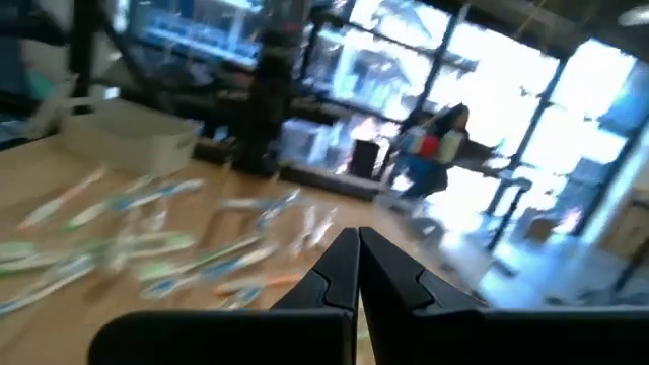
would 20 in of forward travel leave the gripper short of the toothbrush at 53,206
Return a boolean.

false

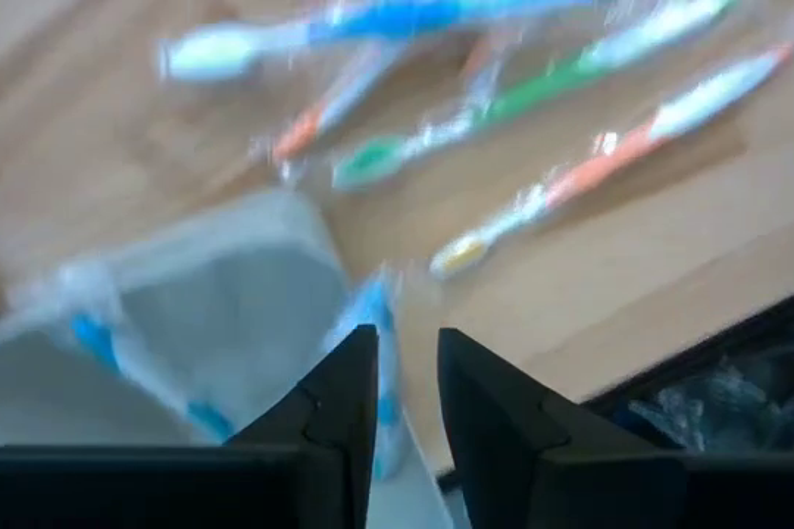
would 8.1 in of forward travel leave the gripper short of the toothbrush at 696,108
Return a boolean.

false

